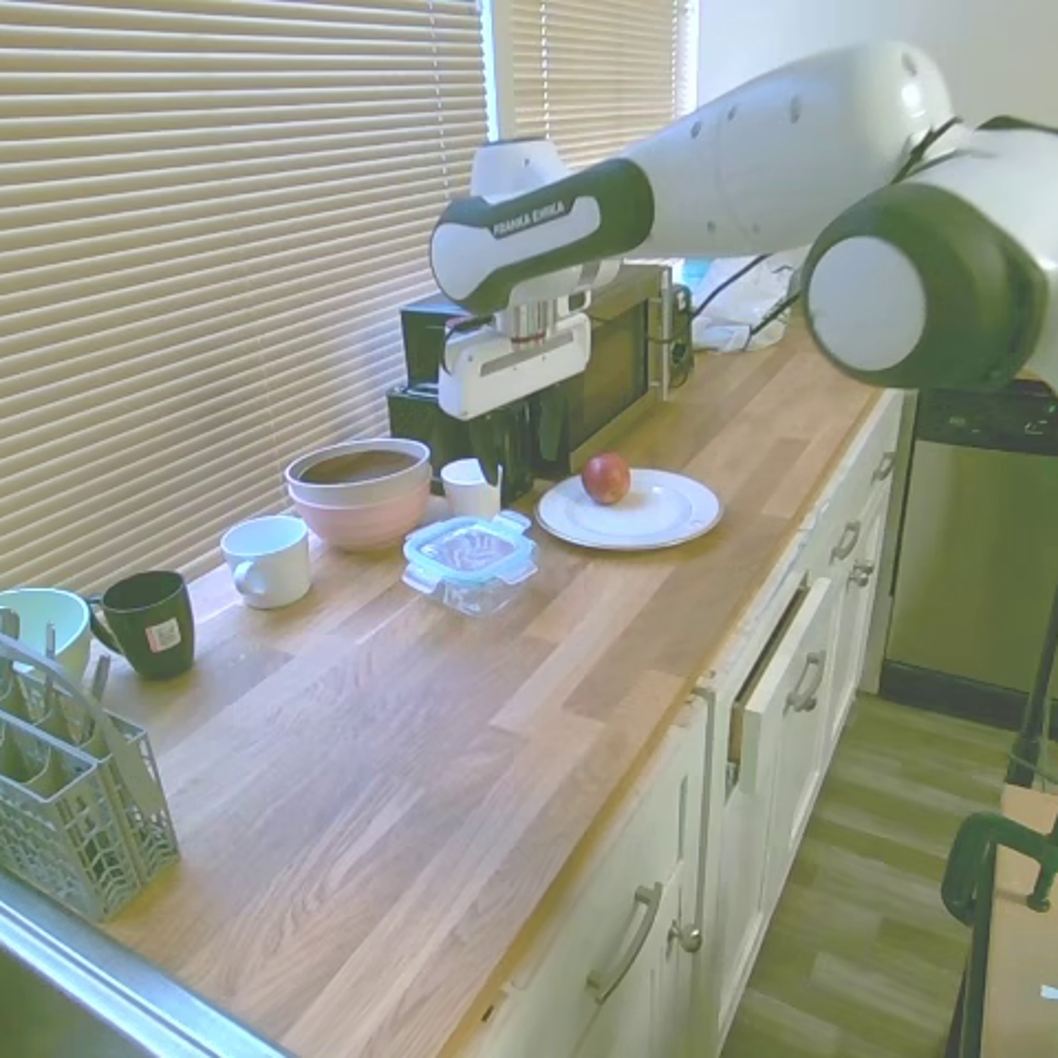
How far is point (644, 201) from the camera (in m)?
0.570
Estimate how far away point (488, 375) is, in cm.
87.1
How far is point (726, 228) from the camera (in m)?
0.566
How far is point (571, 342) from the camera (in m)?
0.943
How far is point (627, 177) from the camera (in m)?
0.572
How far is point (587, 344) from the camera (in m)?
0.958
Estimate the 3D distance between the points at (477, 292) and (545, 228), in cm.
9.7
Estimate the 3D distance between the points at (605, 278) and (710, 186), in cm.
22.6
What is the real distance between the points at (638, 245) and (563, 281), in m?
0.157
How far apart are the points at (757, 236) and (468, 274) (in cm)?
24.2
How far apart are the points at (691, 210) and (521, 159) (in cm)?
26.4
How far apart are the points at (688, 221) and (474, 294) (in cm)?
20.5
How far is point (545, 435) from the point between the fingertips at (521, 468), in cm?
4.8
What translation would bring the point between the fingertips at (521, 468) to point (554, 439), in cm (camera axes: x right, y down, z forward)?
3.8, -3.3, 0.6
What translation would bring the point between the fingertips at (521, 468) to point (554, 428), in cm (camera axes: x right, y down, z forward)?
3.7, -4.5, -0.1
